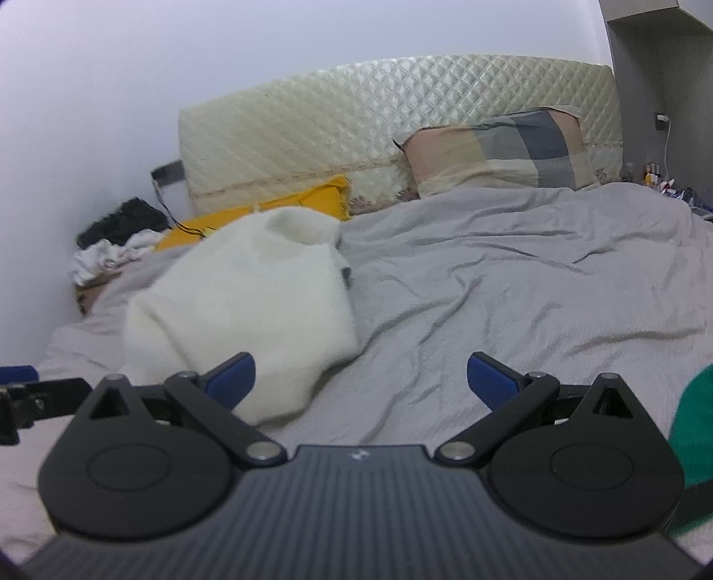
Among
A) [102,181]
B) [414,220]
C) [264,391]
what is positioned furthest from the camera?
[102,181]

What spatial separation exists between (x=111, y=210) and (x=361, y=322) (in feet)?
4.403

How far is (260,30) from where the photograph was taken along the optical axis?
937 mm

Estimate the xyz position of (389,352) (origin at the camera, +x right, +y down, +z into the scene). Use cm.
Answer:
(3.4, 9.3, 39.5)

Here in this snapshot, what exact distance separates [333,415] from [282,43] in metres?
1.214

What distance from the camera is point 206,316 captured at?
1.288ft

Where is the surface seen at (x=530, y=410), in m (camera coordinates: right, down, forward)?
(0.040, 0.032, 0.066)

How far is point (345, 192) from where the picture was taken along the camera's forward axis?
3.549 ft

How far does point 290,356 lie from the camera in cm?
35.2

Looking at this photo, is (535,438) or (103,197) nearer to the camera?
(535,438)

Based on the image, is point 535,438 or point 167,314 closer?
point 535,438

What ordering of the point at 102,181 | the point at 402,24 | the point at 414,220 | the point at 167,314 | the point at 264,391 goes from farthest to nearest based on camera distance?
the point at 102,181
the point at 402,24
the point at 414,220
the point at 167,314
the point at 264,391

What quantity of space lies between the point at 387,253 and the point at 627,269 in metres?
0.471

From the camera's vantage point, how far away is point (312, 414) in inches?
12.73

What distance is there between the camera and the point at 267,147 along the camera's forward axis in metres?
1.050

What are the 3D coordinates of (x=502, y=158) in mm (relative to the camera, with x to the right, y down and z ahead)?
(438, -363, 916)

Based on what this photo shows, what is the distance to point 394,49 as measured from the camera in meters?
0.984

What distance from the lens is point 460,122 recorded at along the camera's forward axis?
1.003 m

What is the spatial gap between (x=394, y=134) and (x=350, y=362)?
2.909 ft

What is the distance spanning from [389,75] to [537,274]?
85.8 cm

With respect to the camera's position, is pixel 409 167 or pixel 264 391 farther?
pixel 409 167

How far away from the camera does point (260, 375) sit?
327mm

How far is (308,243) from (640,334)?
0.610m
